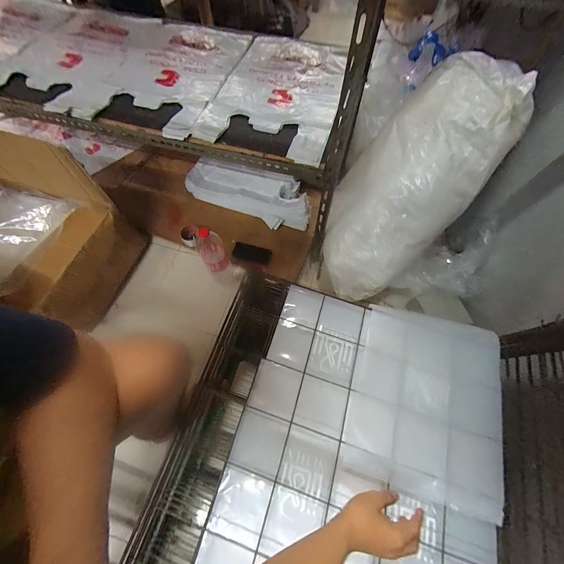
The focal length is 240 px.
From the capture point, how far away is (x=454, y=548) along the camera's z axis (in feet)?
1.41

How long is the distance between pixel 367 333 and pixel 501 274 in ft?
2.08

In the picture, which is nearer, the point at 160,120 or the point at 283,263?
the point at 160,120

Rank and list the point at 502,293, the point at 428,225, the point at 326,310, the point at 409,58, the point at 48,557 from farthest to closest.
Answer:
the point at 409,58, the point at 502,293, the point at 428,225, the point at 326,310, the point at 48,557

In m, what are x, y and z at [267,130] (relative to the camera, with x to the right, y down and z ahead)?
(-0.039, -0.411, 0.646)

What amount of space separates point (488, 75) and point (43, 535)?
110.3 centimetres

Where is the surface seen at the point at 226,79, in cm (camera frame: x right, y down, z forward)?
(-16.7, -61.4, 72.2)

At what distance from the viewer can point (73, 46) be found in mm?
786

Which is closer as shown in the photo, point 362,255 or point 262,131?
point 262,131

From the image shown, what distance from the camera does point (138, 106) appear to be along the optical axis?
0.69 metres

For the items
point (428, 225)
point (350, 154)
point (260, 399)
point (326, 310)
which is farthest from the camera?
point (350, 154)

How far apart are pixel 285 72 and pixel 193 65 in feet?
0.95

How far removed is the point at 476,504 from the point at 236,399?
0.64m

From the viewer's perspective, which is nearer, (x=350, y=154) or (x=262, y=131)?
(x=262, y=131)

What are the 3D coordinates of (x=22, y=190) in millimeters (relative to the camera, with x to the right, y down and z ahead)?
(-964, -339, 884)

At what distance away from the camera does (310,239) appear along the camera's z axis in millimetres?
1020

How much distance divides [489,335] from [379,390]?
1.025 ft

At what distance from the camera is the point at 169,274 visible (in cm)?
103.3

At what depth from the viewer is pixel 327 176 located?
645mm

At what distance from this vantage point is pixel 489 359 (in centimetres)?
52.2

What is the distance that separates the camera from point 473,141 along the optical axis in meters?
0.62

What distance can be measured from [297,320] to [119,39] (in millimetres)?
1030

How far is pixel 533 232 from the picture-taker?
741 mm
